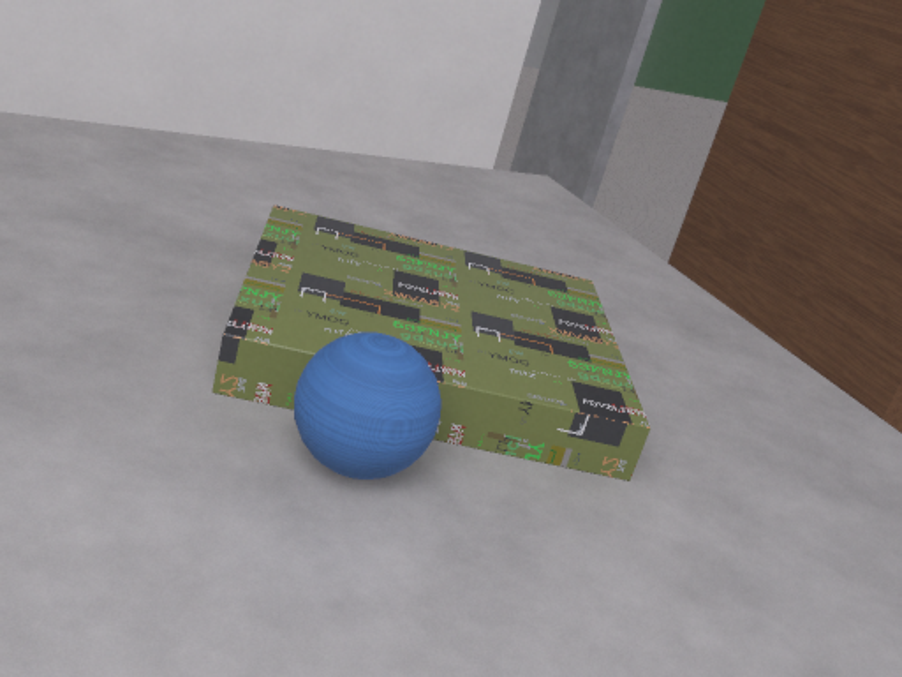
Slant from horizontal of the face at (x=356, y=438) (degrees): 88
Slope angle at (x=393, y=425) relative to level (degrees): 74
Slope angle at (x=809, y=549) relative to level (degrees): 0
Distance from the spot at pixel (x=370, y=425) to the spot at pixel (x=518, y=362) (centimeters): 14
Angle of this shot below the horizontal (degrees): 24
